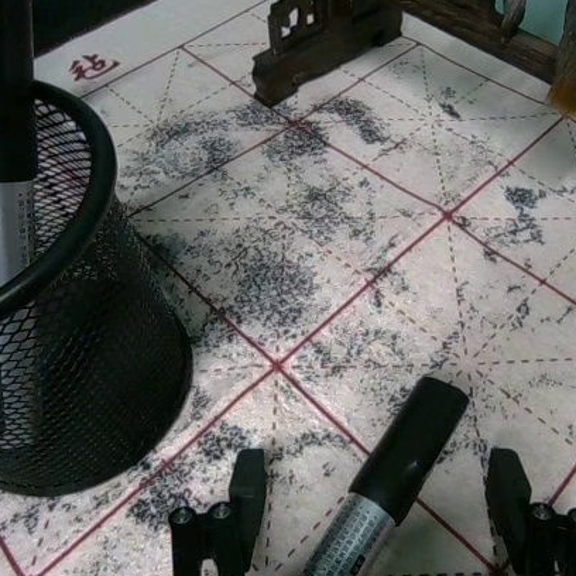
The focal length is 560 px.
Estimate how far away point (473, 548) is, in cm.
17.0
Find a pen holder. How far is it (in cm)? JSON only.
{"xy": [51, 404], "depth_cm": 14.1}
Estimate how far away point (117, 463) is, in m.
0.178
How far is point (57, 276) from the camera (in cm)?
11.4
